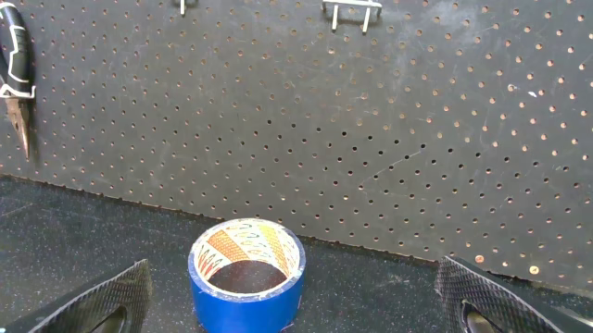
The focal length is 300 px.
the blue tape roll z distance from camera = 8.3 in
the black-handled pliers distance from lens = 13.6 in
